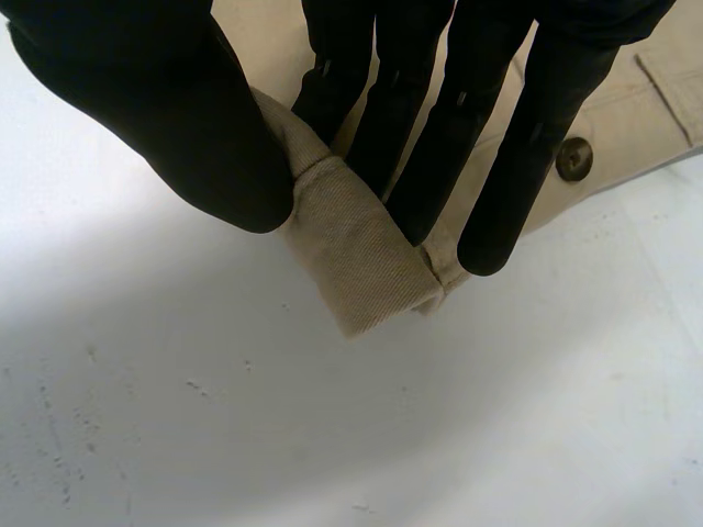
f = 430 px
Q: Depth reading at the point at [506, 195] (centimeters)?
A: 12.0
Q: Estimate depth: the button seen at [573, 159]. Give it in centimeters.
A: 20.5
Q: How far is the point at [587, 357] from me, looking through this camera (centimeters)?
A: 17.6
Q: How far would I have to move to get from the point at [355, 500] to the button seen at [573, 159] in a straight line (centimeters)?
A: 17.7
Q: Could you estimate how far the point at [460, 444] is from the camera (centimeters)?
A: 15.3
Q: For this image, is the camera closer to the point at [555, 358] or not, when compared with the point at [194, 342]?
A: No
